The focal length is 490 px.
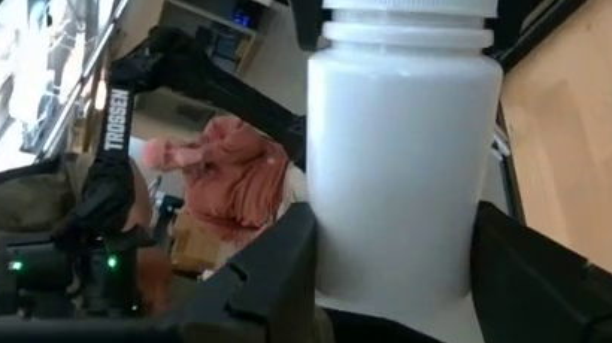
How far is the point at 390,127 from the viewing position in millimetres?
85

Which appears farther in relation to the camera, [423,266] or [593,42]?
[593,42]

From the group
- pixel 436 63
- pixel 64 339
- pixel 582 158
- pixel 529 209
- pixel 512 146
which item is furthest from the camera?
pixel 512 146

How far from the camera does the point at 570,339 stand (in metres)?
0.061

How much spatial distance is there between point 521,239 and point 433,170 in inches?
0.75

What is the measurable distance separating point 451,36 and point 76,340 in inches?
2.76

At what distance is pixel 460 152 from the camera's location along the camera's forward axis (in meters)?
0.087

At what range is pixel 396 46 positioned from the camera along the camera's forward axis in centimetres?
8.2

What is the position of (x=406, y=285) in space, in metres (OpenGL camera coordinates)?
(0.020, -0.022, -0.094)

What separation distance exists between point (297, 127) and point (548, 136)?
37.2 cm

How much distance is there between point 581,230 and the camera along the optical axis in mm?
409

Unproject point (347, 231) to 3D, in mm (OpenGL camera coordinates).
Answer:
(8, -12, -95)

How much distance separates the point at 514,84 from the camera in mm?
551

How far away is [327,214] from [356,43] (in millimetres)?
34

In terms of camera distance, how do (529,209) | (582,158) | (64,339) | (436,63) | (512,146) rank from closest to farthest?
(64,339) < (436,63) < (582,158) < (529,209) < (512,146)

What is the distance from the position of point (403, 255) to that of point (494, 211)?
0.071 ft

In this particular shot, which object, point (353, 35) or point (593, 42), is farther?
point (593, 42)

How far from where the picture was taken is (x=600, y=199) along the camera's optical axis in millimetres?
399

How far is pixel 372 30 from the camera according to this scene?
0.268 ft

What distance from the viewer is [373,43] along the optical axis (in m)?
0.082

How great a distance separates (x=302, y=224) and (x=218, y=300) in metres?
0.030

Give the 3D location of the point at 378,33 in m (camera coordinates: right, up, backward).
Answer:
(0.013, 0.024, -0.081)

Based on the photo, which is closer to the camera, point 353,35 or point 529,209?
point 353,35
